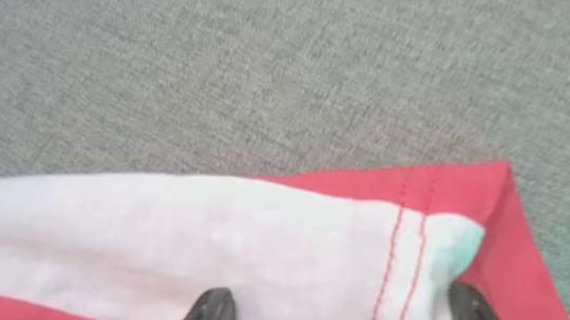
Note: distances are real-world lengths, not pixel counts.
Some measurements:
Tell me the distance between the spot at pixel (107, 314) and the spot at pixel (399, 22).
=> Close to 9.8 centimetres.
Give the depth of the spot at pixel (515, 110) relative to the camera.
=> It's roughly 12.1 centimetres from the lens.
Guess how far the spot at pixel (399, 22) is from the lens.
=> The depth is 13.8 centimetres.
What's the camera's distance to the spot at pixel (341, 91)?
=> Somewhere near 13.2 centimetres.
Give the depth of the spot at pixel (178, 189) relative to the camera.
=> The camera is 11.4 centimetres from the spot at pixel (178, 189).
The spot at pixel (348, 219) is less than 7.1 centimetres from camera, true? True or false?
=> False
